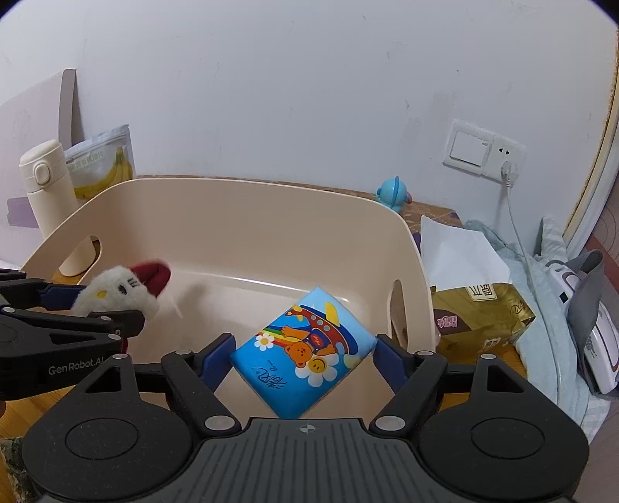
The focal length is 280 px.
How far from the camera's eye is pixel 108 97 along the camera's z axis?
1.377 feet

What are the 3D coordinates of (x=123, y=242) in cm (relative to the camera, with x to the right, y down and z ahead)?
(-20.5, -3.3, 27.9)

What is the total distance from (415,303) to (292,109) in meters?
0.409

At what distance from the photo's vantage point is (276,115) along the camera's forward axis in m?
0.449

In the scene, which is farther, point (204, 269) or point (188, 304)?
point (204, 269)

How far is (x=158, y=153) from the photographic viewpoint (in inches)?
20.02

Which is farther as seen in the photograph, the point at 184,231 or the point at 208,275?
the point at 208,275

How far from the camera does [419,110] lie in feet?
1.348

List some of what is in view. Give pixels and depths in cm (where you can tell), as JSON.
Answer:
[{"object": "wall socket", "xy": [503, 159], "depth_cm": 42.9}, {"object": "cream thermos", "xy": [50, 197]}, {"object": "banana chip pouch", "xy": [103, 165], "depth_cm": 32.1}, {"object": "plush", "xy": [116, 290], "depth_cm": 16.5}, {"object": "gold packet", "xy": [480, 317], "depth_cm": 22.0}, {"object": "beige plastic bin", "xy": [240, 209], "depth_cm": 26.9}]

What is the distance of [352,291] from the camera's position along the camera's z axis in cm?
29.6

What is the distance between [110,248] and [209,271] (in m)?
0.119

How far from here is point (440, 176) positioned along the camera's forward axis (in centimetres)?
48.2

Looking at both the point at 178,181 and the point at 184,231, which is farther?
the point at 184,231

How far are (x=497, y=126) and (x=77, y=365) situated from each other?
625 mm

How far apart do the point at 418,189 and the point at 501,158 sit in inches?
7.31

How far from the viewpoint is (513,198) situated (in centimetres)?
48.0

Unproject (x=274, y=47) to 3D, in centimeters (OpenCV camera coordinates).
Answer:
(-5.2, -36.8, 36.7)

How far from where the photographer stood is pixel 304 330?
0.129m
